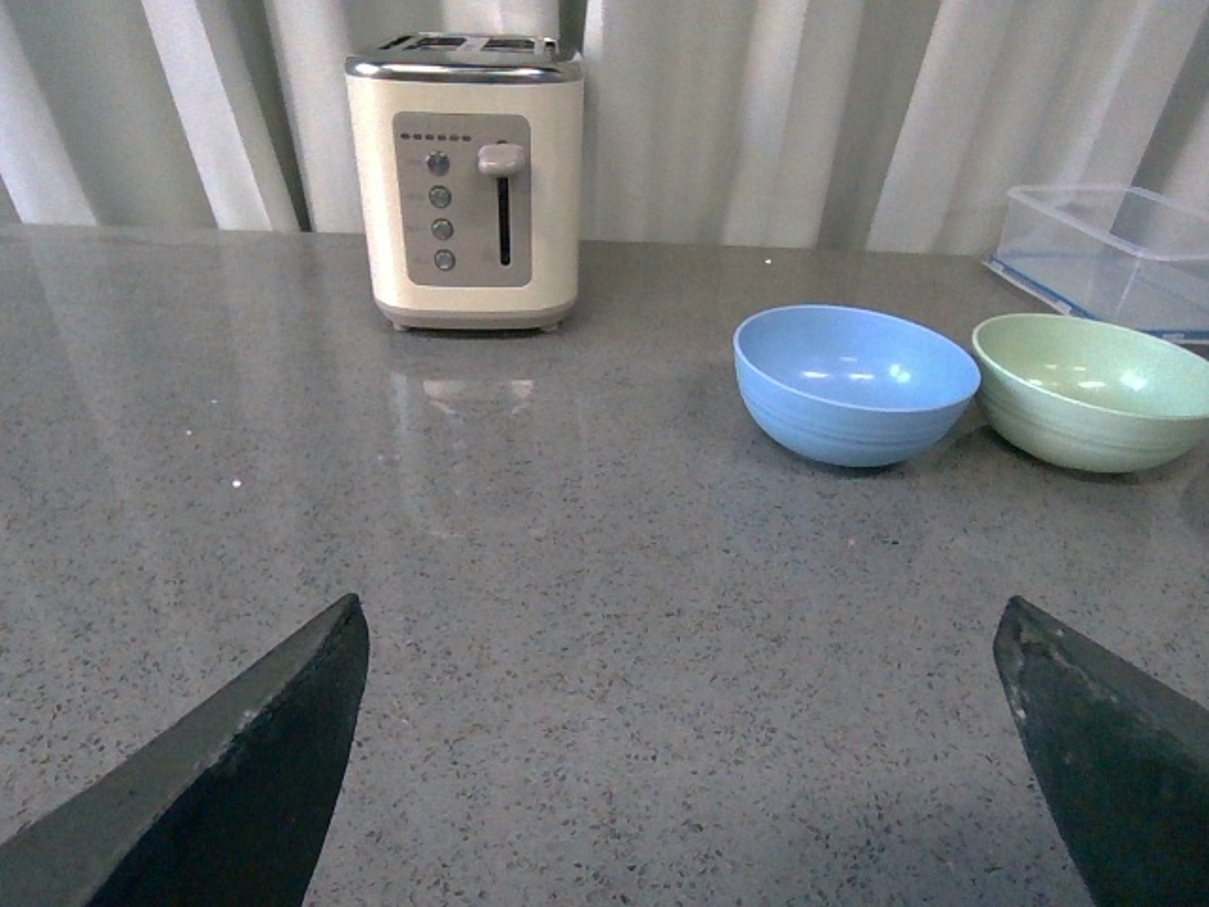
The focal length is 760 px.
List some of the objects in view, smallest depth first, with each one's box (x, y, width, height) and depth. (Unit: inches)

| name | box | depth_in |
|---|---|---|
| cream toaster | [346, 32, 238, 297] | 18.5 |
| blue bowl | [733, 304, 247, 163] | 18.7 |
| light green bowl | [973, 314, 236, 158] | 18.8 |
| clear plastic container | [988, 185, 221, 159] | 23.8 |

